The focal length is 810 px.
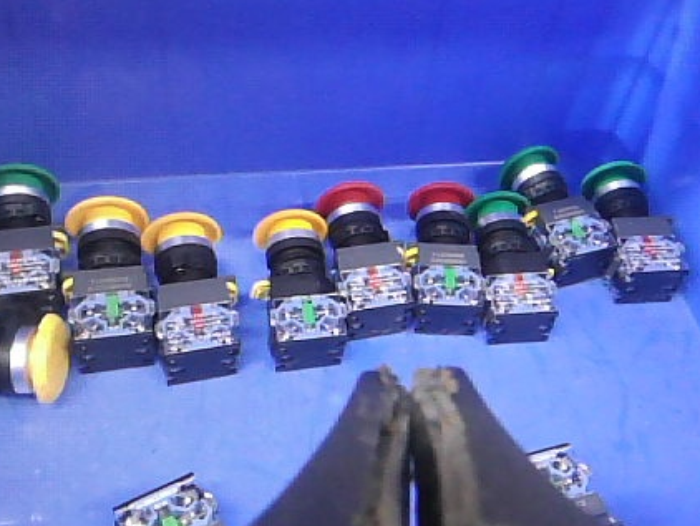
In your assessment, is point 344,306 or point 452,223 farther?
point 452,223

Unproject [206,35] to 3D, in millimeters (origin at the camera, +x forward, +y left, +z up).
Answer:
(395, 69, 109)

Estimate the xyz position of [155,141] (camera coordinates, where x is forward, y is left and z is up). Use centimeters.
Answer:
(44.1, 10.3, 6.5)

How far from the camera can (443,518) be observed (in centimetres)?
8.2

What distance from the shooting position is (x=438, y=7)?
1.327ft

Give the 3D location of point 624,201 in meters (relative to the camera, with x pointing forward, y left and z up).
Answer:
(0.446, -0.154, 0.034)

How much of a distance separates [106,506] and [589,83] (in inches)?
13.14

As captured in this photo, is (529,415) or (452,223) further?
(452,223)

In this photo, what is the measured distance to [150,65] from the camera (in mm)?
404

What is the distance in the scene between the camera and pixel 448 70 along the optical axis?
1.433ft

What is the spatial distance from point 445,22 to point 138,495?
0.266 m

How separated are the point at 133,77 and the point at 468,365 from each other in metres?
0.219

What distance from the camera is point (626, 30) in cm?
43.7

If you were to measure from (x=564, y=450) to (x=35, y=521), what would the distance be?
0.219 meters

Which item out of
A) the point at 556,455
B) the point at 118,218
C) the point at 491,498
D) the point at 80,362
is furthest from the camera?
the point at 118,218

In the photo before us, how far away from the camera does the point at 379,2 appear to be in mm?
396

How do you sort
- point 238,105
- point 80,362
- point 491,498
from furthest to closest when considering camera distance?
point 238,105, point 80,362, point 491,498

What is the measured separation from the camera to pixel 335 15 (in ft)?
1.305

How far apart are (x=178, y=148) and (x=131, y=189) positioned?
1.39 inches

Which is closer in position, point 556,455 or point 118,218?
point 556,455

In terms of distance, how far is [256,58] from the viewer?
41.0cm

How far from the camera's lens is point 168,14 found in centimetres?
38.3

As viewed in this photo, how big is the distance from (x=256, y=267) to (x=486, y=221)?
0.410ft
